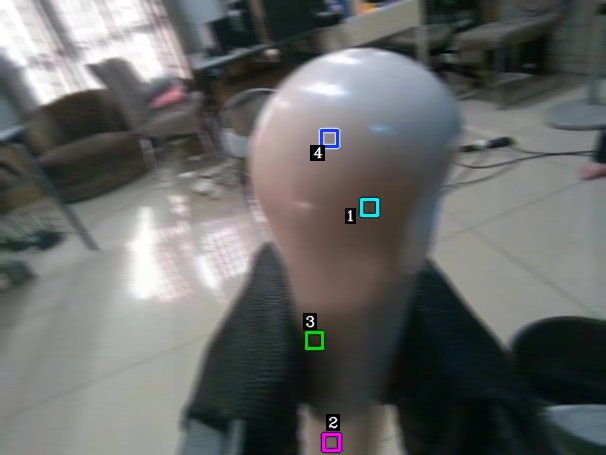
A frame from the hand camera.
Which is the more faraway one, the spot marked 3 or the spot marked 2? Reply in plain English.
The spot marked 2 is the farther one.

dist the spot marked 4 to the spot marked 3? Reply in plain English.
Approximately 34 millimeters.

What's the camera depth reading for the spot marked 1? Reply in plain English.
68 millimeters, roughly.

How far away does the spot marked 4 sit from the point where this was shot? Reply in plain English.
Roughly 65 millimeters from the viewpoint.

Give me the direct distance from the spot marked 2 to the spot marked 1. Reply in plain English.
Roughly 55 millimeters in a straight line.

